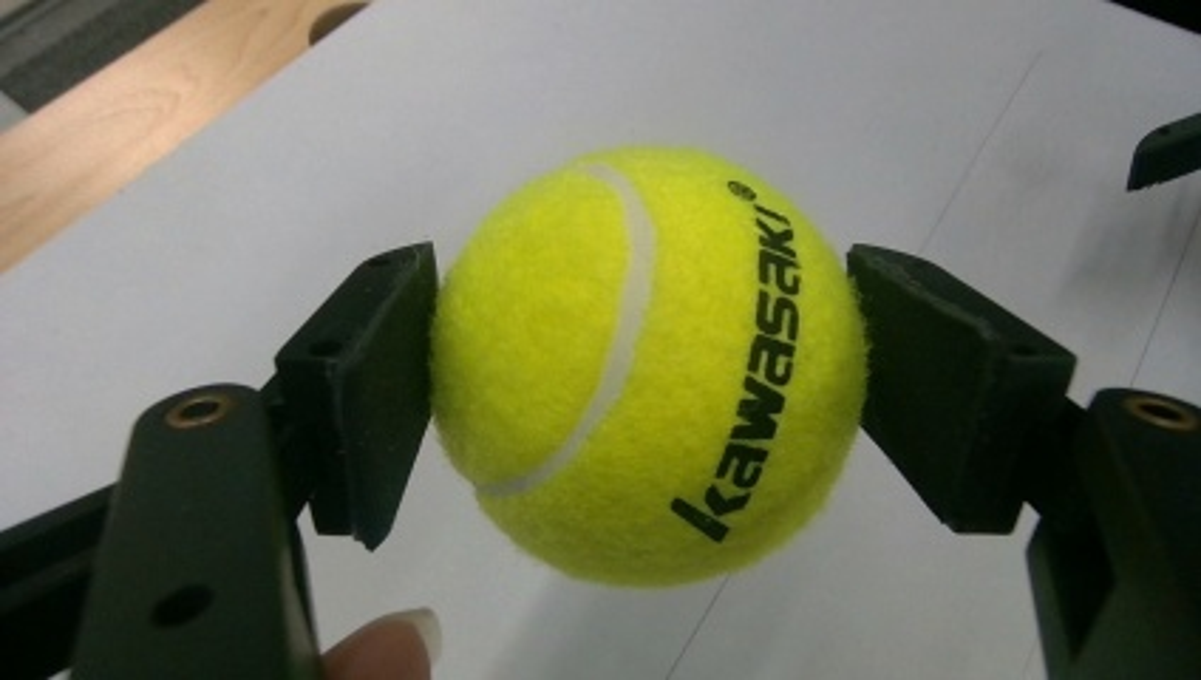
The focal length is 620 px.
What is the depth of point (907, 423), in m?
0.09
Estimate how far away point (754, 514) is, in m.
0.09
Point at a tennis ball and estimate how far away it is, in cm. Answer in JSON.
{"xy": [652, 352], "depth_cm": 8.1}
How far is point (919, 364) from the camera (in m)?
0.09
